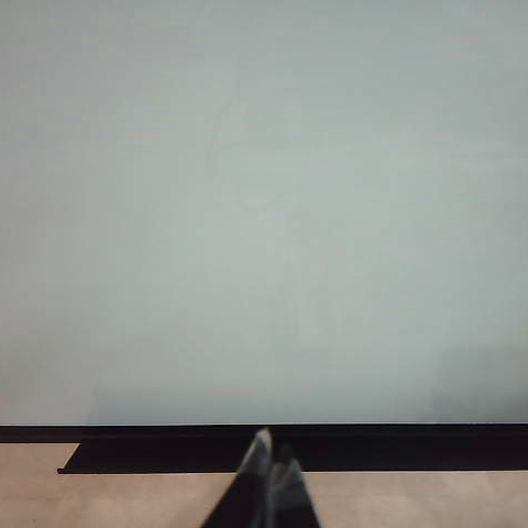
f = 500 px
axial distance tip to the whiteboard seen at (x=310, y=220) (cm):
31.4
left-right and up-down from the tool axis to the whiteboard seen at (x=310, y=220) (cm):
0.1 to the left and 8.8 down
